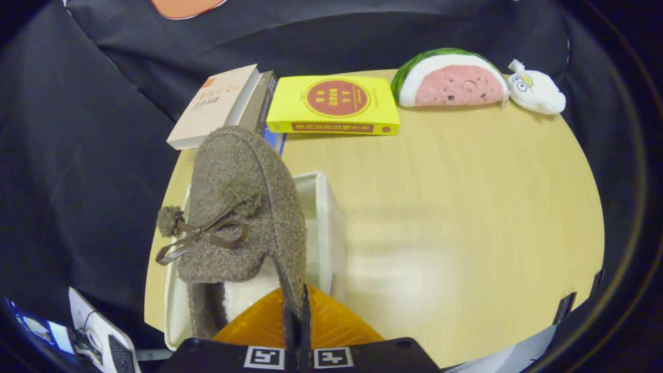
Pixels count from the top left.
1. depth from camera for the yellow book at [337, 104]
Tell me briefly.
The yellow book at [337, 104] sits about 44.8 centimetres away.
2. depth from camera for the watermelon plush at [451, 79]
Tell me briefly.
The watermelon plush at [451, 79] sits about 38.5 centimetres away.
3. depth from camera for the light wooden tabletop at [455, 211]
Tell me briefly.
The light wooden tabletop at [455, 211] sits about 36.1 centimetres away.
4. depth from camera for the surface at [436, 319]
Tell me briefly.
The surface at [436, 319] sits about 26.6 centimetres away.
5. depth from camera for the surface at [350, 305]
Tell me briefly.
The surface at [350, 305] sits about 30.1 centimetres away.
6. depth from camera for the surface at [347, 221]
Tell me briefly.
The surface at [347, 221] sits about 37.9 centimetres away.
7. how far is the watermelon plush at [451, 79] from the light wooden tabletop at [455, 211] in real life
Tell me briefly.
It's about 30.9 centimetres.
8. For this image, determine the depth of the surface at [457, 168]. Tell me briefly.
40.0 centimetres.
